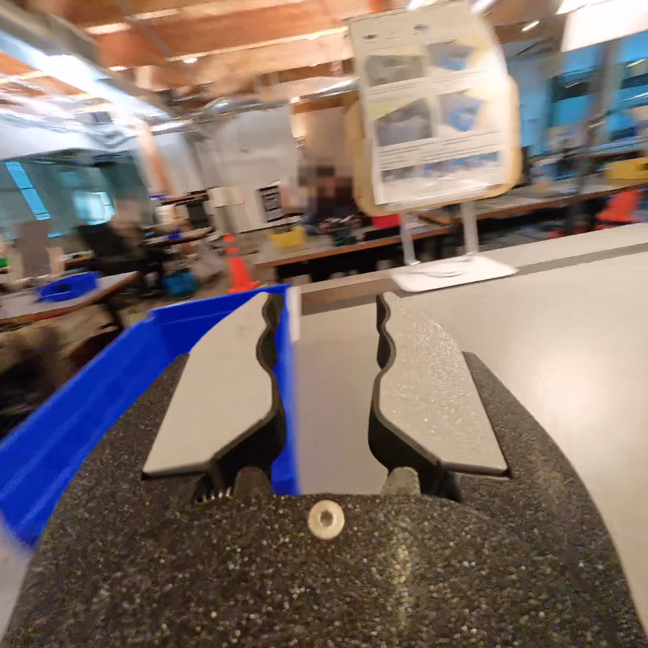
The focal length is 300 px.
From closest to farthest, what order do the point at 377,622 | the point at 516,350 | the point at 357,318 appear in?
the point at 377,622
the point at 516,350
the point at 357,318

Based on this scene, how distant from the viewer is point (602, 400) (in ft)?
0.944

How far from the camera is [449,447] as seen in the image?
6.5 centimetres

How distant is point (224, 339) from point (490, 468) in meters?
0.080

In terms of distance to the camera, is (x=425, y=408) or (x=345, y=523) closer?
(x=345, y=523)

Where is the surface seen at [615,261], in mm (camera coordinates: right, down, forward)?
(567, -122, 566)

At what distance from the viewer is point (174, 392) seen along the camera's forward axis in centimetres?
7.9

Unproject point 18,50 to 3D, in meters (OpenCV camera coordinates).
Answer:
(-2.849, -2.545, 2.744)

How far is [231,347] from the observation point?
9.4cm

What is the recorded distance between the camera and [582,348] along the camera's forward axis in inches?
14.09

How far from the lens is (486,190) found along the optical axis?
0.612 m

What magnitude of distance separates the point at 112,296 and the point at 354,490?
8.586 ft

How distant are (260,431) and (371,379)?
32.1 centimetres

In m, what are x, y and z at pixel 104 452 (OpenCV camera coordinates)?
(-0.047, 0.028, 0.065)

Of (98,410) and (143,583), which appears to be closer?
(143,583)

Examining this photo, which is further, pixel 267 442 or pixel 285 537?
pixel 267 442

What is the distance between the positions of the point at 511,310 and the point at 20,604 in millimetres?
550

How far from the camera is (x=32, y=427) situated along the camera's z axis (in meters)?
0.243

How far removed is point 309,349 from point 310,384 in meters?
0.089

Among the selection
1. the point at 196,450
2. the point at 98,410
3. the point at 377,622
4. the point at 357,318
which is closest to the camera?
the point at 377,622

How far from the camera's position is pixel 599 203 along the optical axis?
1925 millimetres

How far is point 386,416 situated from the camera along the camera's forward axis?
7.2 centimetres

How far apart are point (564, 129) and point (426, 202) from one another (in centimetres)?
534.1
